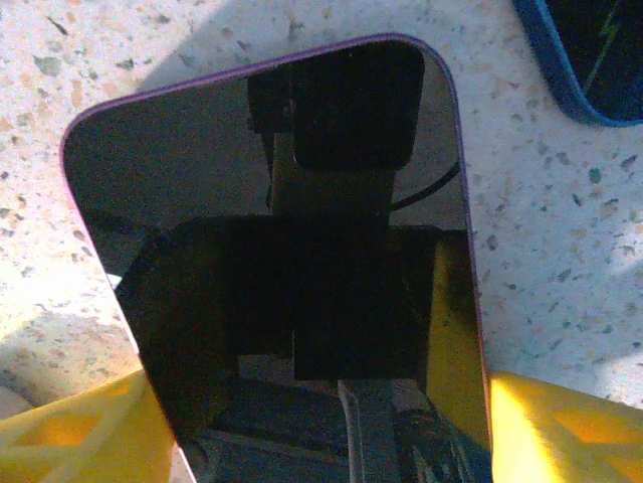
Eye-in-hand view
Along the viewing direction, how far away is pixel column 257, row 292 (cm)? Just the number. 7.7
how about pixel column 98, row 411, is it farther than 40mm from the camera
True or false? true
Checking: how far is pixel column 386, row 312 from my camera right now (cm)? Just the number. 7.8
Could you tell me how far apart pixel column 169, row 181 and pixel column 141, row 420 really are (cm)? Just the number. 4.5
